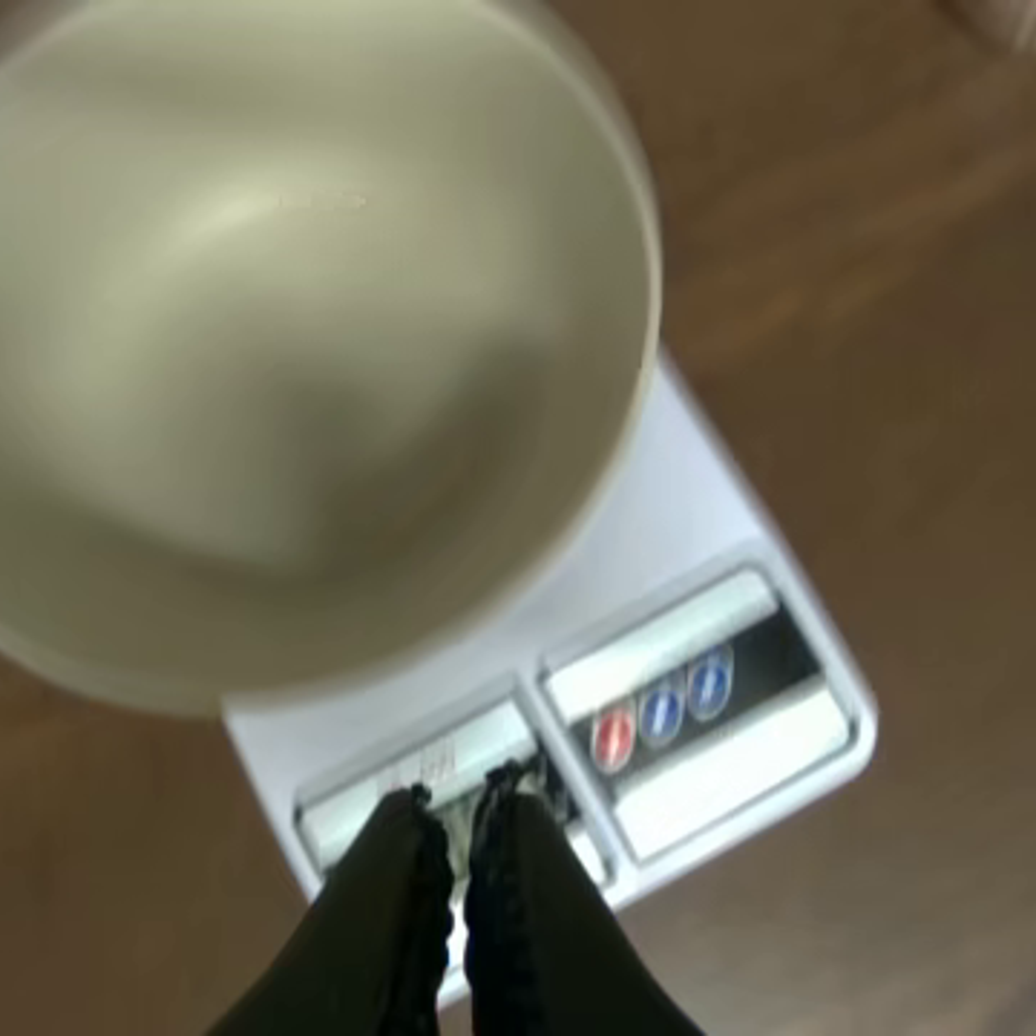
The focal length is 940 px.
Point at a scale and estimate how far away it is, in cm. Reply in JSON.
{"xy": [651, 677], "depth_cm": 24.3}
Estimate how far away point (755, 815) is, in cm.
23.8
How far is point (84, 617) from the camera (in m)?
0.20
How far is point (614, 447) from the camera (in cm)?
17.3
